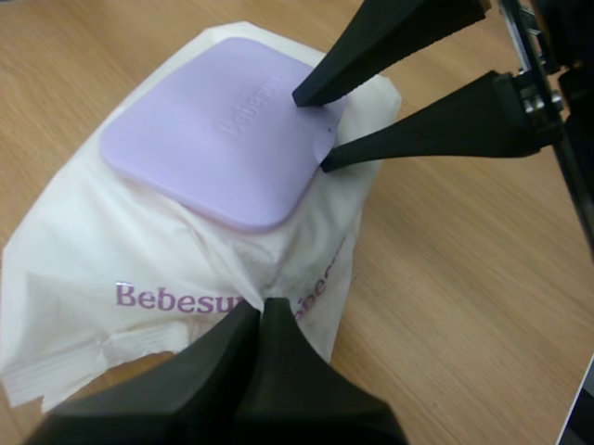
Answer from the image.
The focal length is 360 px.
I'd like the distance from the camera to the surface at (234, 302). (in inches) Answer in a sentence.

From the viewpoint of this photo, the surface at (234, 302) is 5.7 in away.

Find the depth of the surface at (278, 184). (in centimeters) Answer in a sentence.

The camera sees the surface at (278, 184) at a depth of 14.4 cm.

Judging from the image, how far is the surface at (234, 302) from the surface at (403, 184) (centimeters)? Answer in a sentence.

The vector from the surface at (234, 302) to the surface at (403, 184) has a length of 15.4 cm.

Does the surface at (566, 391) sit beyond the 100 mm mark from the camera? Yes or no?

yes

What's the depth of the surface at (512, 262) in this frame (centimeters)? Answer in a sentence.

The range from the camera to the surface at (512, 262) is 23.0 cm.

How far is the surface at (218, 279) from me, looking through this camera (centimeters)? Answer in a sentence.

The distance between the lens and the surface at (218, 279) is 14.1 cm.

